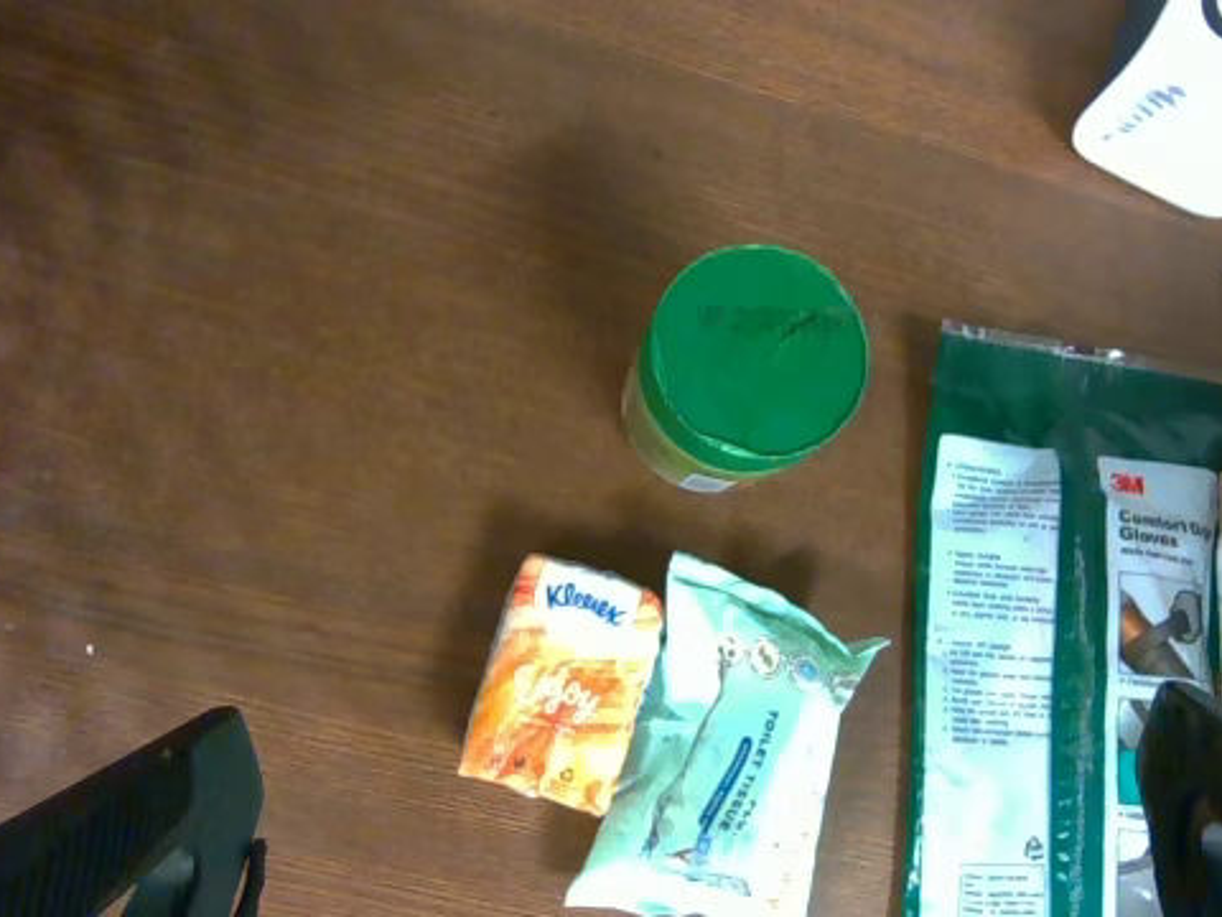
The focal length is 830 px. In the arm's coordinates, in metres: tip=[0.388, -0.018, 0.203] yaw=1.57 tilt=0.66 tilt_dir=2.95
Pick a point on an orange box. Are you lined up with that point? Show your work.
Orange box: pixel (579, 638)
Where the gripper would land if lowered vertically: (589, 666)
Gap right in the picture ≈ -0.004 m
Gap up in the picture ≈ 0.010 m
Picture right, in the arm's axes = (cos(yaw), sin(yaw)) = (cos(1.57), sin(1.57)) = (0.001, 1.000)
Picture up, in the arm's axes = (-sin(yaw), cos(yaw)) = (-1.000, 0.001)
Move = gap right × picture right + gap up × picture up = -0.004 × (0.001, 1.000) + 0.010 × (-1.000, 0.001) = (-0.010, -0.004) m
New position = tip + move = (0.388, -0.018) + (-0.010, -0.004) = (0.378, -0.022) m
Length of the move = √((-0.010)² + (-0.004)²) = 0.011 m
Lined up (within 0.02 m)? 0.011 < 0.02, so yes
